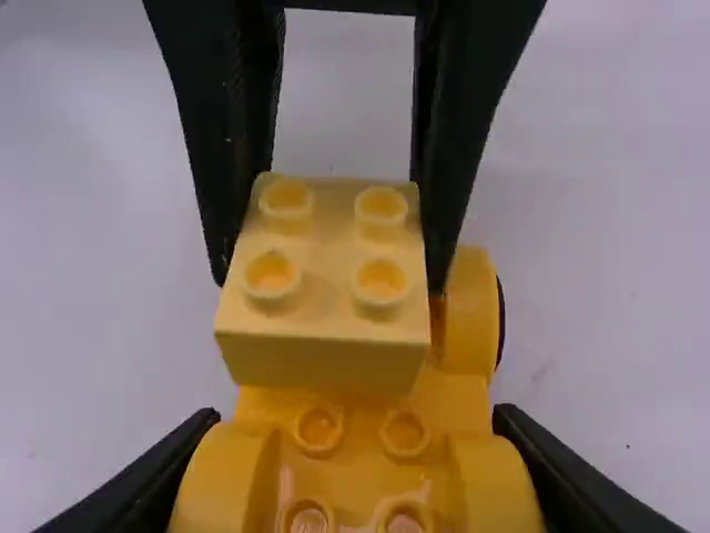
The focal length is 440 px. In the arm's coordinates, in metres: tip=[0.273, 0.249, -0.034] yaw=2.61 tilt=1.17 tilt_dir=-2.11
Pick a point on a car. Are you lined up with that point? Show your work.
Car: at (362, 418)
Going straight down, the gripper lands at: (359, 431)
Offset right in the image ≈ 0.000 m
Offset up in the image ≈ -0.002 m
Image right, in the arm's axes = (cos(yaw), sin(yaw)) = (cos(2.61), sin(2.61)) = (-0.862, 0.507)
Image up, in the arm's axes = (-sin(yaw), cos(yaw)) = (-0.507, -0.862)
Move = offset right · image right + offset up · image up = 0.000 · (-0.862, 0.507) + (-0.002) · (-0.507, -0.862) = (0.001, 0.002) m
New position = tip + move = (0.273, 0.249) + (0.001, 0.002) = (0.274, 0.251) m
Length of the move = √(0.001² + 0.002²) = 0.002 m
Lined up (within 0.02 m)? 0.002 < 0.02, so yes
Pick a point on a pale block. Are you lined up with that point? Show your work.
Pale block: at (328, 250)
Going straight down, the gripper lands at: (359, 431)
Offset right in the image ≈ -0.006 m
Offset up in the image ≈ 0.016 m
Image right, in the arm's axes = (cos(yaw), sin(yaw)) = (cos(2.61), sin(2.61)) = (-0.862, 0.507)
Image up, in the arm's axes = (-sin(yaw), cos(yaw)) = (-0.507, -0.862)
Move = offset right · image right + offset up · image up = -0.006 · (-0.862, 0.507) + 0.016 · (-0.507, -0.862) = (-0.003, -0.017) m
New position = tip + move = (0.273, 0.249) + (-0.003, -0.017) = (0.270, 0.232) m
Length of the move = √((-0.003)² + (-0.017)²) = 0.017 m
Lined up (within 0.02 m)? 0.017 < 0.02, so yes
